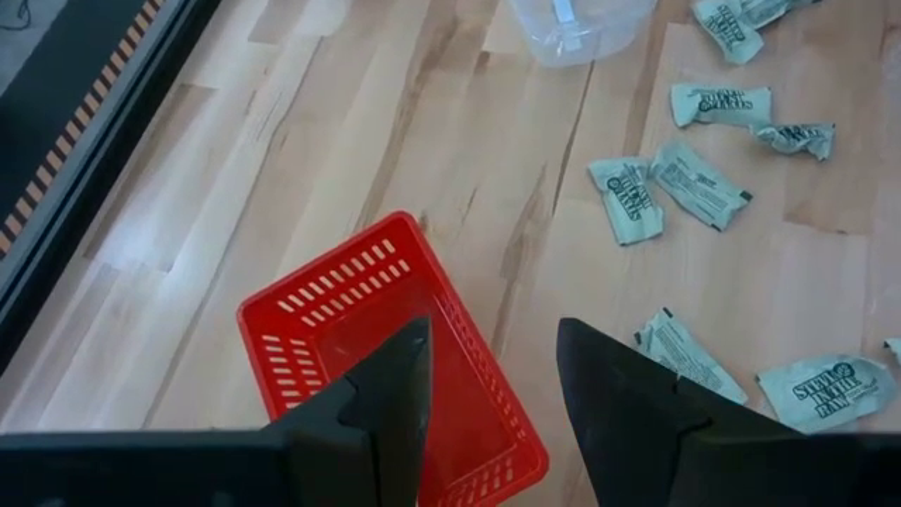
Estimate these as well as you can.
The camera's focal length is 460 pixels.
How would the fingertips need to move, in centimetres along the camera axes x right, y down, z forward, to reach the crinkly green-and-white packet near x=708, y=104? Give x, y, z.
(15.7, -11.9, 18.7)
